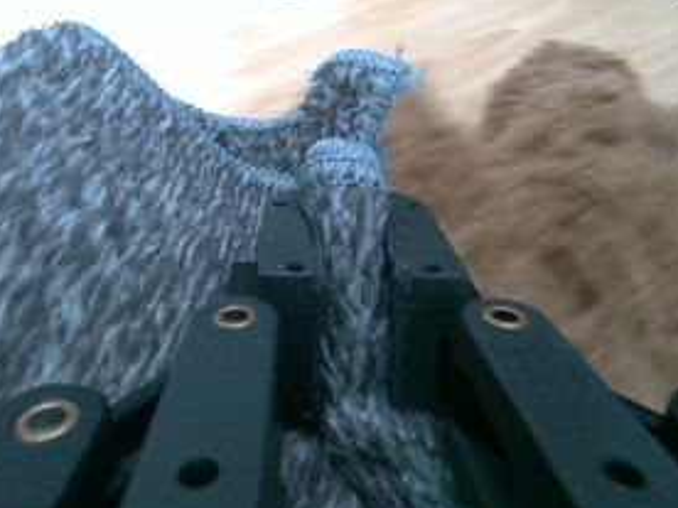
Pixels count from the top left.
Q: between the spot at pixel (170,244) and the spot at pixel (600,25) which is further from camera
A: the spot at pixel (600,25)
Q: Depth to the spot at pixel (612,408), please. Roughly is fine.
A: 6 centimetres
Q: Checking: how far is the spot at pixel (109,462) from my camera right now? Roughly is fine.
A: 6 centimetres
